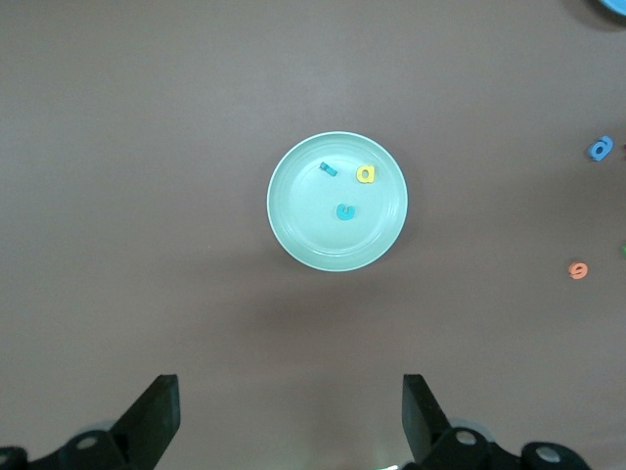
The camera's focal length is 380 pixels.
(1) Where in the image do you see a green plate, and how far from the camera (in cm)?
Solution: (293, 220), 55.1 centimetres
